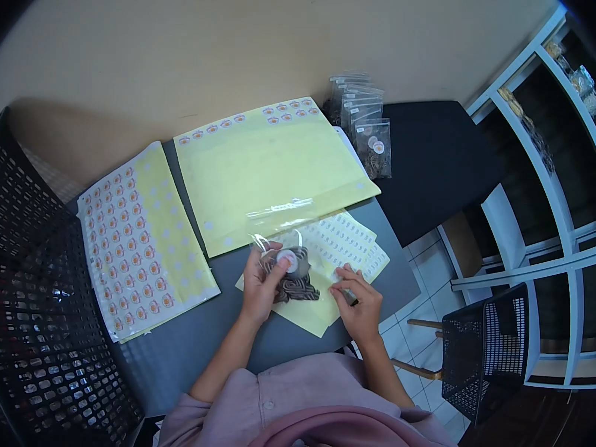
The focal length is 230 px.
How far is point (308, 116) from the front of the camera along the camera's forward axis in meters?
0.47

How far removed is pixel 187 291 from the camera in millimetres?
326

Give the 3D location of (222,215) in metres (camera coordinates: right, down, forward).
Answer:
(-0.126, -0.015, 0.371)

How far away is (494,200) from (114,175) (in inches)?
62.93

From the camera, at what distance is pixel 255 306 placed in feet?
0.94

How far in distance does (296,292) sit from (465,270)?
1.54 meters

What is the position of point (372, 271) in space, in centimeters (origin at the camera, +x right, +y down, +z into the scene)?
(13.2, 8.4, 38.7)

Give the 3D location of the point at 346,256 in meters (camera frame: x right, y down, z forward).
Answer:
(0.084, 0.057, 0.390)

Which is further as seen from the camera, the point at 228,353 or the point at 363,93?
the point at 363,93

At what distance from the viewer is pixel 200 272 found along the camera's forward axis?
13.18 inches

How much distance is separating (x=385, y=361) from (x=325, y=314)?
13.1 cm

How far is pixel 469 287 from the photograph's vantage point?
4.066ft

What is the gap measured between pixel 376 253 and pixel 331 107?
0.36 meters

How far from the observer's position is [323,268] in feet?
1.24

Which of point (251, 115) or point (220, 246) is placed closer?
point (220, 246)

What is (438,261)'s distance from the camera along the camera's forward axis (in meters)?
1.42

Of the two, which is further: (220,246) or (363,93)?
(363,93)

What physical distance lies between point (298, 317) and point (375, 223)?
0.722ft

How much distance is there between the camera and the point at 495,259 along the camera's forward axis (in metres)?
1.25

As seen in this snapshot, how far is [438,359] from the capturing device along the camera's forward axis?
1192 mm

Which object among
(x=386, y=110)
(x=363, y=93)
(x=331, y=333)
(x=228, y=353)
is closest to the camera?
(x=228, y=353)

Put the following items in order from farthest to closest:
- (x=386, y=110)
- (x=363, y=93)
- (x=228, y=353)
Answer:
(x=386, y=110)
(x=363, y=93)
(x=228, y=353)

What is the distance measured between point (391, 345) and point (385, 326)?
0.15 m
